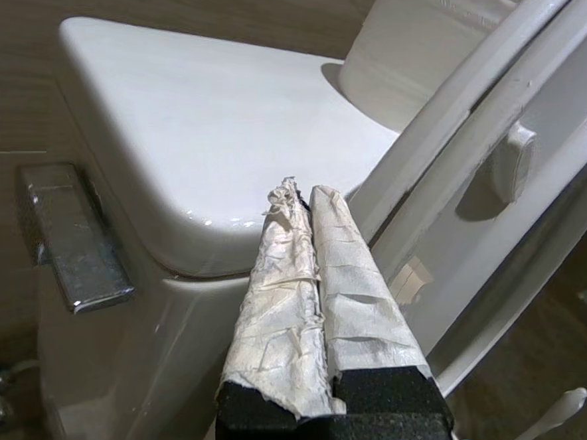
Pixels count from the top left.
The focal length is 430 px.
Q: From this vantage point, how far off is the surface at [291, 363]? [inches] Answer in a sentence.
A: Along the camera's viewing axis, the surface at [291, 363] is 3.2 in out.
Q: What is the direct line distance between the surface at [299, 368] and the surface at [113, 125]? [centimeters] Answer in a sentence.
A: The surface at [299, 368] and the surface at [113, 125] sit about 14.8 cm from each other.
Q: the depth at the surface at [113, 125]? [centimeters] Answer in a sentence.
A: From the viewpoint of this photo, the surface at [113, 125] is 18.3 cm away.
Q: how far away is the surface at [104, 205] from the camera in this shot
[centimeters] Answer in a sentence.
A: In this image, the depth of the surface at [104, 205] is roughly 20.0 cm.
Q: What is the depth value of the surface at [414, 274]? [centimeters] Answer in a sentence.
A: In camera coordinates, the surface at [414, 274] has a depth of 18.4 cm.
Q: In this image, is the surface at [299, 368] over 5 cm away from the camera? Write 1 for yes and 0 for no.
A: 1
